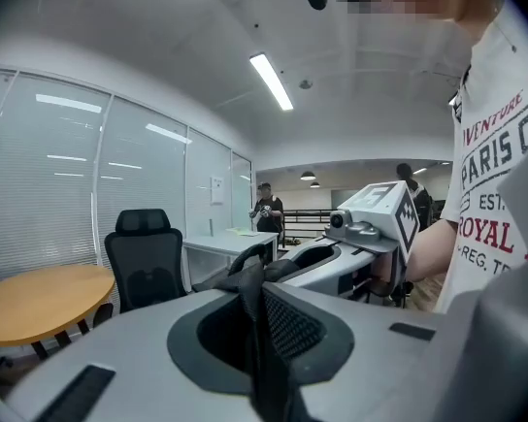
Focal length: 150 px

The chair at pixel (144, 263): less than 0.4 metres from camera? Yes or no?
no

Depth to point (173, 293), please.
0.8 metres

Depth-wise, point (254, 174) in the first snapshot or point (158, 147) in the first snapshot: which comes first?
point (158, 147) in the first snapshot

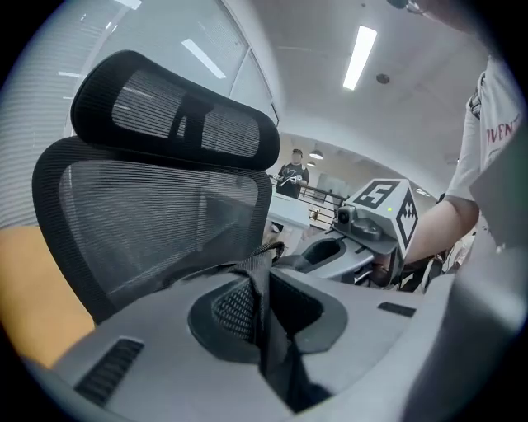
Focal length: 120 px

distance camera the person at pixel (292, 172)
1.9 metres

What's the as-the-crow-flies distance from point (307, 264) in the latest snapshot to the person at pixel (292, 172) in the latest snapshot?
1.9 metres

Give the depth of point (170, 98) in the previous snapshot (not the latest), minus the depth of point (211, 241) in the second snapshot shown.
1.2 metres

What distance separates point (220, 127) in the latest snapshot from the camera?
0.2 metres

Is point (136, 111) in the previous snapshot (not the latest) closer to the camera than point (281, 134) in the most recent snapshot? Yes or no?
yes

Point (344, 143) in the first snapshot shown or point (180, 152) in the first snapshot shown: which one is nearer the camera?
point (180, 152) in the first snapshot shown

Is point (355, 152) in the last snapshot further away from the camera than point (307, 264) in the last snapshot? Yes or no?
yes

